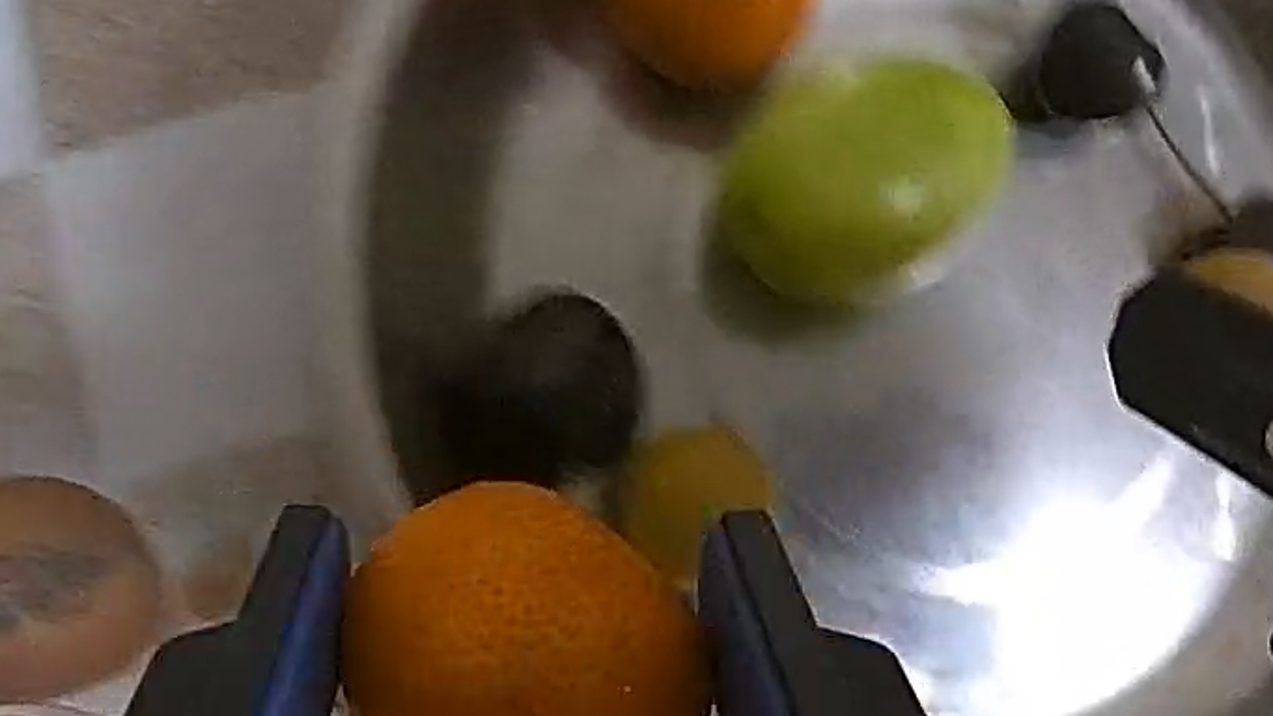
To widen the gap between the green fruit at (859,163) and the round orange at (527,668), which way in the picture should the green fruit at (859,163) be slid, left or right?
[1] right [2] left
1
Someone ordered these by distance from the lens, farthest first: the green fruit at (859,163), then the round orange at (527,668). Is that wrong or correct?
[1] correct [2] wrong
1
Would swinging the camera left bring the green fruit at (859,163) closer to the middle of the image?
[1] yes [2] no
2
